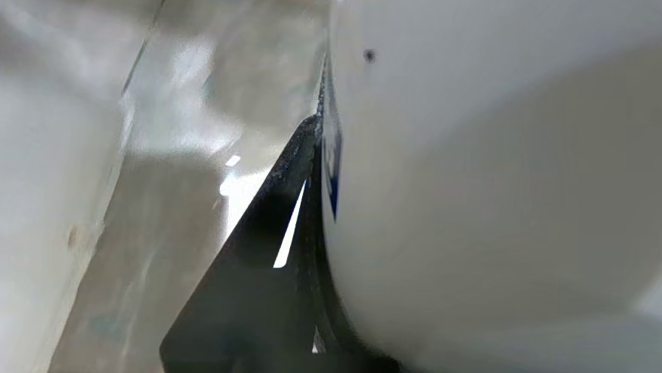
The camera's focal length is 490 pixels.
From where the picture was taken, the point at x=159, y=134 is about 40.8 centimeters away.
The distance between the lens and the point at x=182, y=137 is 41.2 centimeters.
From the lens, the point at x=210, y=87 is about 41.8 centimeters away.
